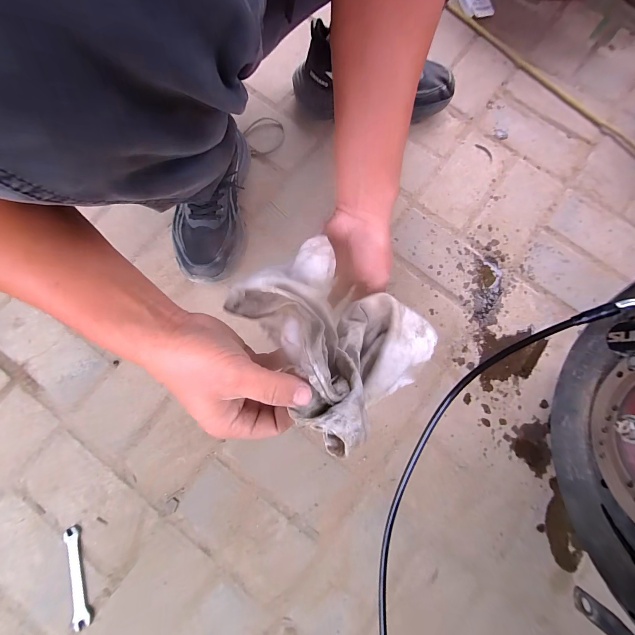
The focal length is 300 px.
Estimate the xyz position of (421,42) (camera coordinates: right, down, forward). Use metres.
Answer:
(0.082, -0.217, 0.235)

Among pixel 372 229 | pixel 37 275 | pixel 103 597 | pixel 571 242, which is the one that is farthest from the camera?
pixel 571 242

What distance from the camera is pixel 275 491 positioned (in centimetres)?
41.5

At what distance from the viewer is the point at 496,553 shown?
405 millimetres

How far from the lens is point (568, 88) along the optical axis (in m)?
0.554

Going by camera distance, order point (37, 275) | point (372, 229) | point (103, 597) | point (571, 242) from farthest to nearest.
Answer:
point (571, 242) → point (103, 597) → point (372, 229) → point (37, 275)

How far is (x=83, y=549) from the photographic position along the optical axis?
0.390m

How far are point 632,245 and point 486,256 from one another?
23.8 centimetres

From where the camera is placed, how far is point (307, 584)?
0.391 metres

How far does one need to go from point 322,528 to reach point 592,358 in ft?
1.352

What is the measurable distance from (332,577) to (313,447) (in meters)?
0.162

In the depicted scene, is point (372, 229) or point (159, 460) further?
point (159, 460)

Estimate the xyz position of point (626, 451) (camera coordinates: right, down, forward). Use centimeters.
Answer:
(29.1, 12.6, 28.0)

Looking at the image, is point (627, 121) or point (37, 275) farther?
point (627, 121)

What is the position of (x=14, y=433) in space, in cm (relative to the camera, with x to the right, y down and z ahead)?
(-42.6, 16.3, 41.7)

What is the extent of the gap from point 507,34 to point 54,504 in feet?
3.552

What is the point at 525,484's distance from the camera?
0.423m

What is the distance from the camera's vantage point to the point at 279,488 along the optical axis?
41.7 centimetres

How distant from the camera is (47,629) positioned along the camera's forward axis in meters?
0.372

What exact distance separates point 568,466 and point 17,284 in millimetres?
574

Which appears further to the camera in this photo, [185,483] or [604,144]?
[604,144]

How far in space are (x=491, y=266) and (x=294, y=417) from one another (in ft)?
1.436

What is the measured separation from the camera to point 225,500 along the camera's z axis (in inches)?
16.09
